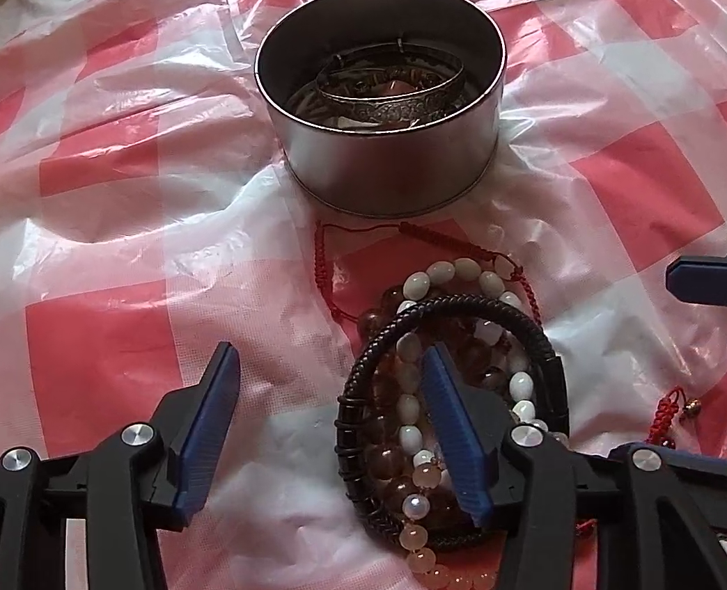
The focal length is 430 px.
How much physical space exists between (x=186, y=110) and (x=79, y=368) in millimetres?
125

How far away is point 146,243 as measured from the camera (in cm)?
14.6

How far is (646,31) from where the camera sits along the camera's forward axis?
17.6cm

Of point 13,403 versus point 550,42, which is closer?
point 13,403

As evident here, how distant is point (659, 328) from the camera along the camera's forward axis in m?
0.129

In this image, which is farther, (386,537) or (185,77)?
(185,77)

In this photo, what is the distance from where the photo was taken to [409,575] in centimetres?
10.9

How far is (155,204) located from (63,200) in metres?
0.042

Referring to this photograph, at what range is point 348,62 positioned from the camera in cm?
18.2

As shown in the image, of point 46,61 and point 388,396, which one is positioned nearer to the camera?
point 388,396

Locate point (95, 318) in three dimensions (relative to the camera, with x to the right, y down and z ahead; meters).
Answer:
(-0.090, 0.010, 0.125)

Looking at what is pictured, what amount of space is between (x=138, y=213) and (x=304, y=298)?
0.250 feet

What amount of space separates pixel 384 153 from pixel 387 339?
0.192ft

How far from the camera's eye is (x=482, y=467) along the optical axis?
0.253 ft

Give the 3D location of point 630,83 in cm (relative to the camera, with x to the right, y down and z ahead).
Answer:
(13.5, -9.9, 16.3)

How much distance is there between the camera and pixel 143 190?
0.154 m

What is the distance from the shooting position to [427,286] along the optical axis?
0.140 meters

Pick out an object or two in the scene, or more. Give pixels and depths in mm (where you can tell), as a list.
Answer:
- black braided bracelet [512, 314]
- round tin [387, 161]: 136 mm
